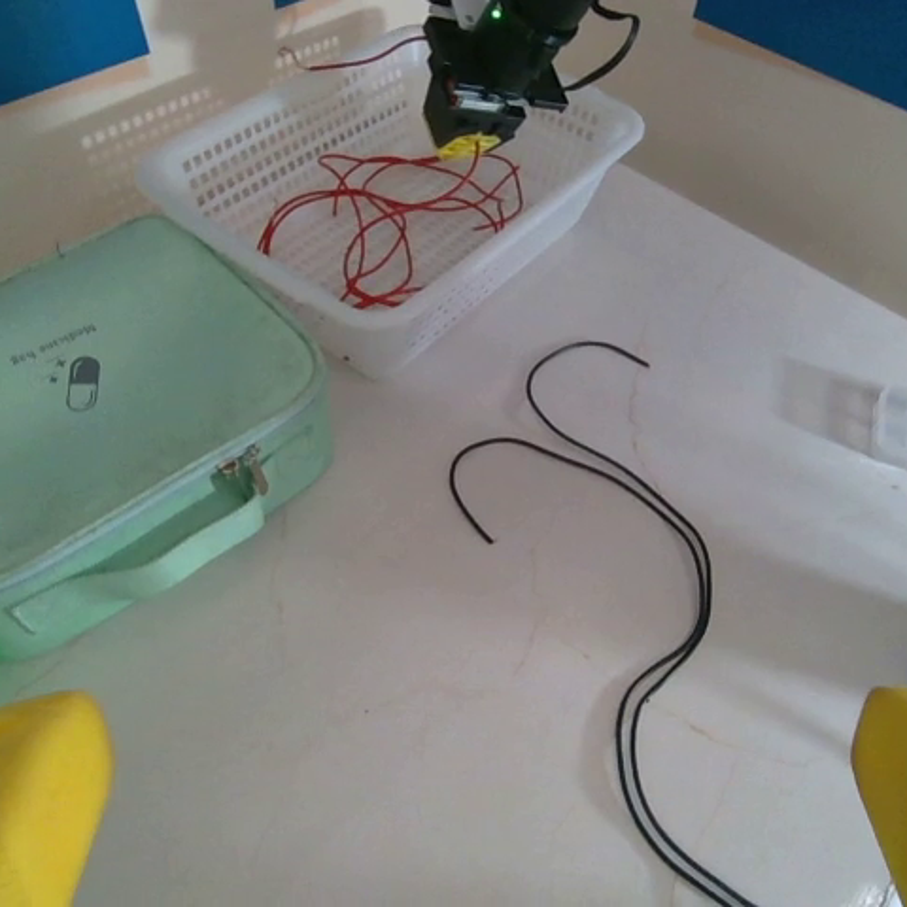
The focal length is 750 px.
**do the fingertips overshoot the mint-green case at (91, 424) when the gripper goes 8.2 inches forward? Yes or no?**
No.

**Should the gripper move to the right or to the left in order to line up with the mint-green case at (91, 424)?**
left

